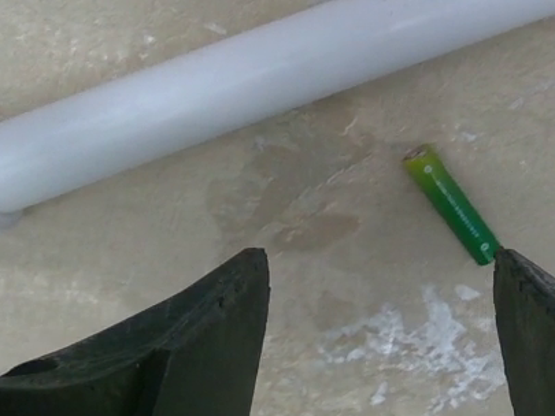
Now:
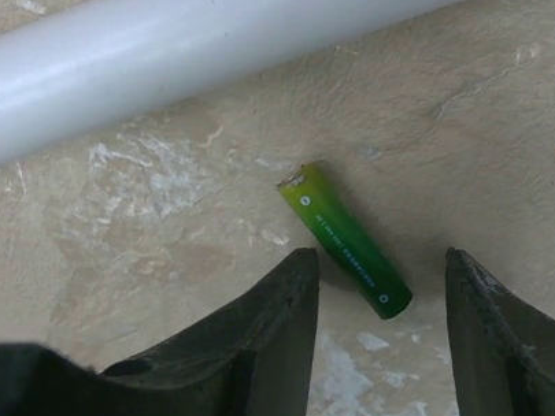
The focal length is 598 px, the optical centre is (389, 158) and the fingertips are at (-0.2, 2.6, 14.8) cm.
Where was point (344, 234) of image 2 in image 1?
[455, 196]
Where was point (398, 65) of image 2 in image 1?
[489, 70]
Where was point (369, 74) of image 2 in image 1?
[468, 77]
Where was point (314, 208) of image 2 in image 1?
[434, 175]
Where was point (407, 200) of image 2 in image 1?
[496, 172]
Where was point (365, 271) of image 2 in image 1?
[471, 224]
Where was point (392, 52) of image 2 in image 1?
[485, 61]
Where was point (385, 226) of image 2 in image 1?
[481, 193]
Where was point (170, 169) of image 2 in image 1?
[314, 153]
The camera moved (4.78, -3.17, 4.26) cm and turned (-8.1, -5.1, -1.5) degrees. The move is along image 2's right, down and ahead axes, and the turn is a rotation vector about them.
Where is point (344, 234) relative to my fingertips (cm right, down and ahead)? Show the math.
Match in image 1: (455, 196)
Lens distortion: small
Corrected for the turn = (455, 196) rotated by (8.1, 5.1, 1.5) degrees = (510, 114)
Disparity in x = 510 − 344 = 166 px
Pixels from centre = 510 − 389 = 121 px
Depth = (focal length × move right − pixels from centre × move ahead) ÷ disparity = (598 × 4.78 − 121 × 4.26) ÷ 166 = (2858.44 − 515.46) ÷ 166 = 2342.98 ÷ 166 = 14.1 cm
Right of the camera = (x − centre x) × depth ÷ focal length = (344 − 389) × 14.1 ÷ 598 = -1.1 cm
Down from the camera = (y − centre y) × depth ÷ focal length = (234 − 158) × 14.1 ÷ 598 = 1.8 cm
Offset = (right, down, depth) − fingertips = (-1.1, 1.8, 14.1) − (-0.2, 2.6, 14.8) = (-0.9, -0.8, -0.7) cm
Is that point where the fingertips would close? maybe
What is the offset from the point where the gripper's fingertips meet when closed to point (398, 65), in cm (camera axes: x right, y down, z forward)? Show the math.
Match in image 1: (489, 70)
Lens distortion: small
Corrected for the turn = (489, 70) rotated by (8.1, 5.1, 1.5) degrees = (552, -18)
Disparity in x = 552 − 398 = 154 px
Pixels from centre = 552 − 389 = 163 px
Depth = (focal length × move right − pixels from centre × move ahead) ÷ disparity = (598 × 4.78 − 163 × 4.26) ÷ 154 = (2858.44 − 694.38) ÷ 154 = 2164.06 ÷ 154 = 14.1 cm
Right of the camera = (x − centre x) × depth ÷ focal length = (398 − 389) × 14.1 ÷ 598 = 0.2 cm
Down from the camera = (y − centre y) × depth ÷ focal length = (65 − 158) × 14.1 ÷ 598 = -2.2 cm
Offset = (right, down, depth) − fingertips = (0.2, -2.2, 14.1) − (-0.2, 2.6, 14.8) = (0.4, -4.8, -0.7) cm
Is that point where the fingertips would close? no
